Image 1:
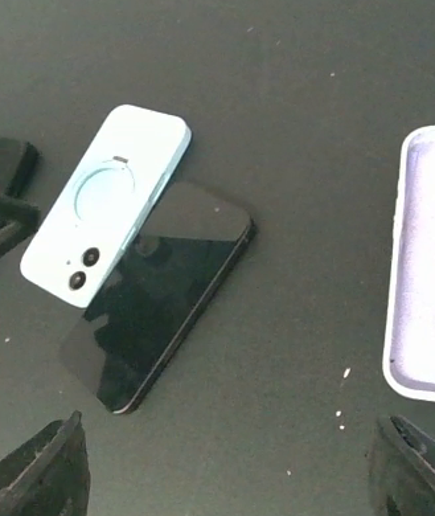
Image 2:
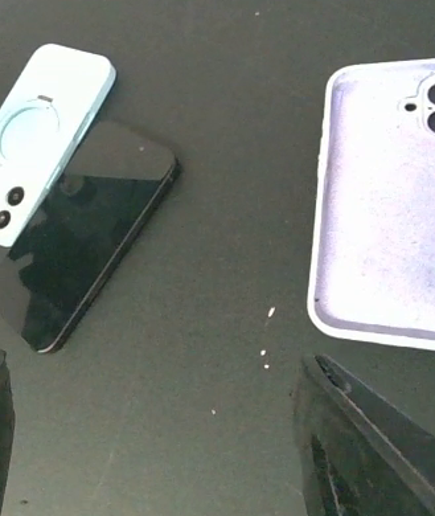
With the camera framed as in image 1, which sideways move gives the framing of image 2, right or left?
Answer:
right
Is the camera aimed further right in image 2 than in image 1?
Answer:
yes
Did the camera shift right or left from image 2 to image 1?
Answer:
left
